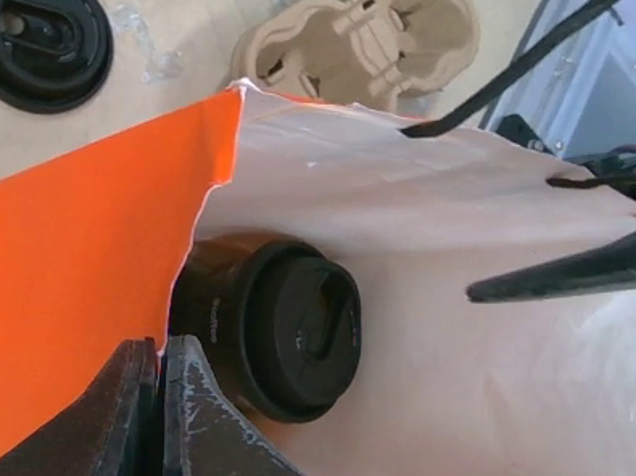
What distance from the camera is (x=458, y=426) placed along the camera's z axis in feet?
1.061

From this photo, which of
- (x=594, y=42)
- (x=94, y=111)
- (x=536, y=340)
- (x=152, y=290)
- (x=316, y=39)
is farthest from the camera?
(x=594, y=42)

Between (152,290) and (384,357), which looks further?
(384,357)

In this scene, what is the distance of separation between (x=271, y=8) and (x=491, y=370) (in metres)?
0.306

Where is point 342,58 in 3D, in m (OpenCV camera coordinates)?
(0.014, -0.119, 0.469)

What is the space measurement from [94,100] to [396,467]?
0.269 metres

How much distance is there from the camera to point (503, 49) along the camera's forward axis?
65.4cm

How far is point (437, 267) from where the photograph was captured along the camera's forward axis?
340mm

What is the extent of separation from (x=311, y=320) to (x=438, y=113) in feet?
1.014

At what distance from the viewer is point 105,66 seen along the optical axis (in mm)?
405

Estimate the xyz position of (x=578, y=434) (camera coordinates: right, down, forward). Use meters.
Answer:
(0.100, 0.077, 0.291)

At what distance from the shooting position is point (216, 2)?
47.0 cm

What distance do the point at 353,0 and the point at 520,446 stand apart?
296mm

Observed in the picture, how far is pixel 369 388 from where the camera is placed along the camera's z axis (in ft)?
1.174

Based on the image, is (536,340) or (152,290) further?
(536,340)

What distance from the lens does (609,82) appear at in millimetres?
737

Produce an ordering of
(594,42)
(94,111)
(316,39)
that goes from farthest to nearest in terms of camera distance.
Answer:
(594,42) > (316,39) > (94,111)

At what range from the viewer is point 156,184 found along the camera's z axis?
0.160 metres

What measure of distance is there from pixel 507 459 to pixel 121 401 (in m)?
0.241

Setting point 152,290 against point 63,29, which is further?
point 63,29

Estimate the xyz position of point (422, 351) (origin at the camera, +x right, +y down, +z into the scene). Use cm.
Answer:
(4.8, 5.4, 34.2)

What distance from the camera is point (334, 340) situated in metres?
0.347

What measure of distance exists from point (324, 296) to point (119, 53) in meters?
0.205
